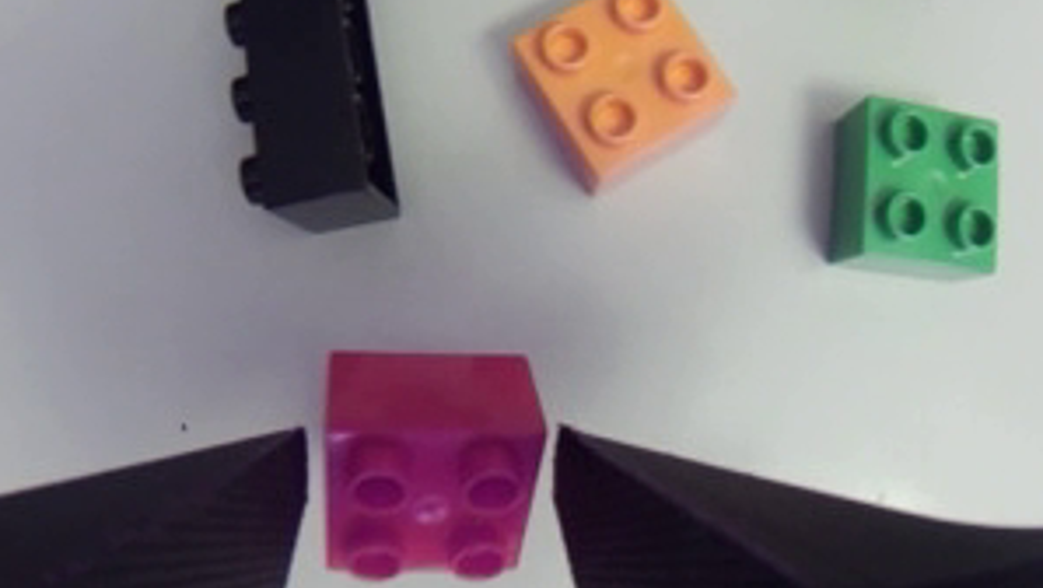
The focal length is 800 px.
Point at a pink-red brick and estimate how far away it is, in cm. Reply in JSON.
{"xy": [432, 463], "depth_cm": 13.3}
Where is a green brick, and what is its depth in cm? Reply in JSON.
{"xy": [911, 187], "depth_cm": 13.3}
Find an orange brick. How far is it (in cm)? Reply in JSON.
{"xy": [621, 71], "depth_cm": 14.2}
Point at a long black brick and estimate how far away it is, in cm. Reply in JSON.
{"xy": [306, 54], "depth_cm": 13.8}
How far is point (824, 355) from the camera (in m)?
0.149
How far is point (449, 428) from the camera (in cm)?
13.2
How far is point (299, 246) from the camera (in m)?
0.166
